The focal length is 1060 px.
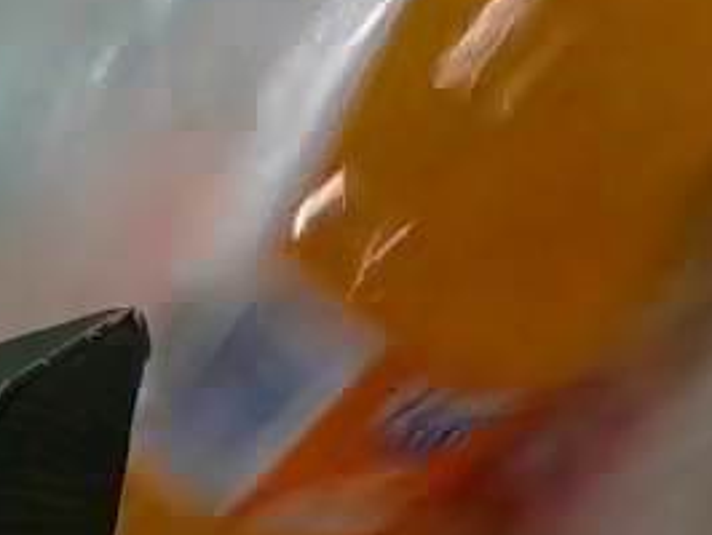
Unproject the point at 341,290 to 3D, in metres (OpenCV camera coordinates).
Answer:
(-0.001, 0.002, 0.103)

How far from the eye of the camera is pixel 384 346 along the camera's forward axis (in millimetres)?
106

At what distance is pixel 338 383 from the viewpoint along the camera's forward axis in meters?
0.109

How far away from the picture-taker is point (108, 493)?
0.092 m

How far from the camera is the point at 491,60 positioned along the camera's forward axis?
0.093 meters

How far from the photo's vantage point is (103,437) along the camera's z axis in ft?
0.302

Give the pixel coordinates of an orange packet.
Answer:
(641, 73)

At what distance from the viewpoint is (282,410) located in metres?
0.112

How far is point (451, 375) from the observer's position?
0.358 ft

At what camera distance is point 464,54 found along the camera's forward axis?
0.094m

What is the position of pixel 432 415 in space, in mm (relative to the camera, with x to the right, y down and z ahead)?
(8, 16, 114)
